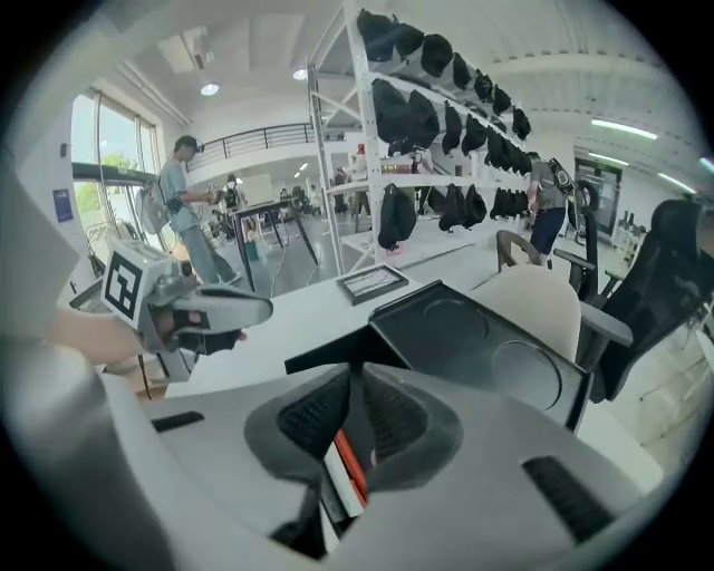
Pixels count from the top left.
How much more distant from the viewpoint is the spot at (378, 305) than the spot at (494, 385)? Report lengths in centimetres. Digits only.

24.0

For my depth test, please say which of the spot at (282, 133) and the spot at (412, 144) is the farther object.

spot at (282, 133)

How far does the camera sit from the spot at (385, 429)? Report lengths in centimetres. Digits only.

8.0

